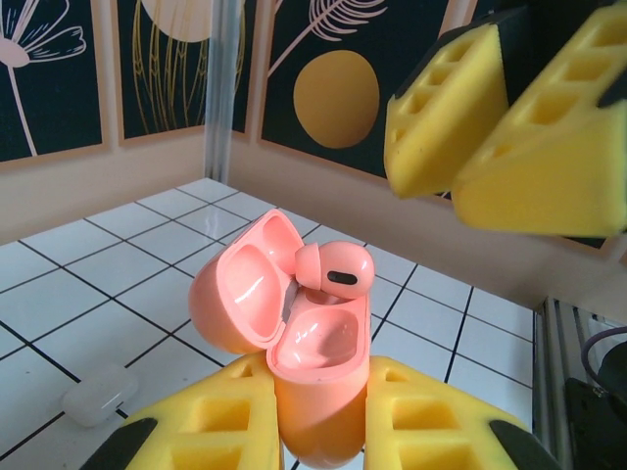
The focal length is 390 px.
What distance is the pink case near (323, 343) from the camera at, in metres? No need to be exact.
0.09 m

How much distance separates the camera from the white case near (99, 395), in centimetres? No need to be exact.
35 cm

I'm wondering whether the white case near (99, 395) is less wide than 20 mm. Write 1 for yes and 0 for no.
0

